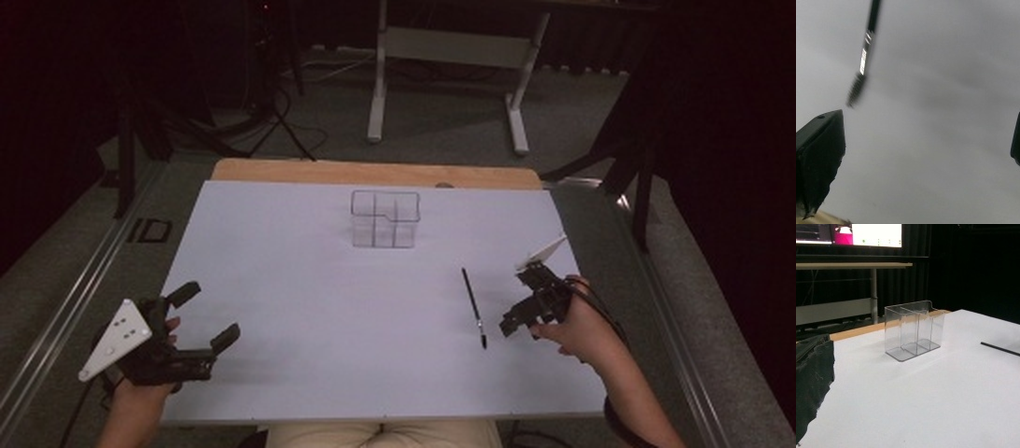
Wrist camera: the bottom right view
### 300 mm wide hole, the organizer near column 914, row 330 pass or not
yep

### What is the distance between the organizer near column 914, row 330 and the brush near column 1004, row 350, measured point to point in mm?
236 mm

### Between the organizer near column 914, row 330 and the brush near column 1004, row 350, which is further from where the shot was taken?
the brush

